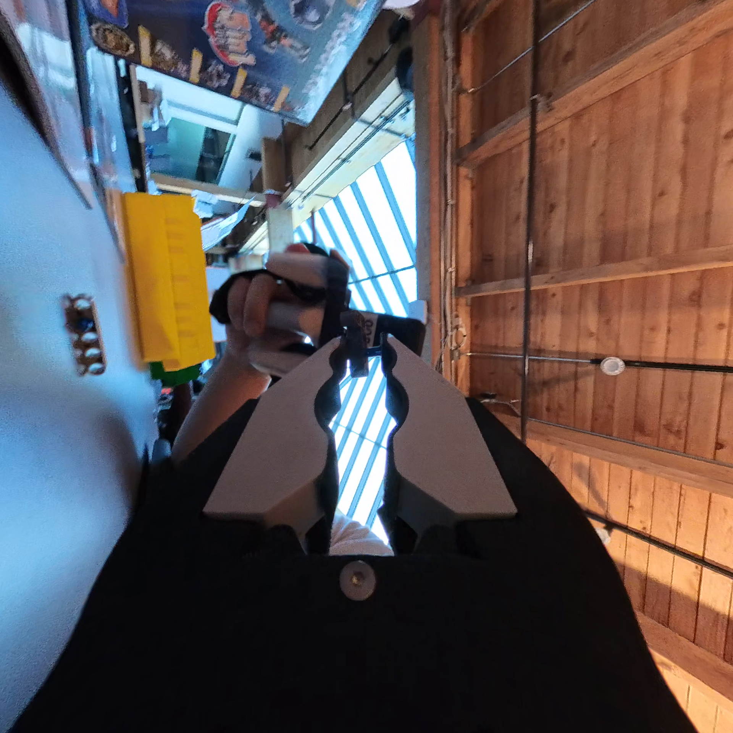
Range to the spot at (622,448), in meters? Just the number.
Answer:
2.111
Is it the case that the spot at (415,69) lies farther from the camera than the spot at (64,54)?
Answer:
yes
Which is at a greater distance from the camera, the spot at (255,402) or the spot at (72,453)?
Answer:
spot at (72,453)
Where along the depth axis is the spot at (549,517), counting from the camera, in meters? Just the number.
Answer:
0.063
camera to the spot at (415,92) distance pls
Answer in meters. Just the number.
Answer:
2.816
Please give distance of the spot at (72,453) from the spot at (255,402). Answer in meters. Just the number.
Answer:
0.085
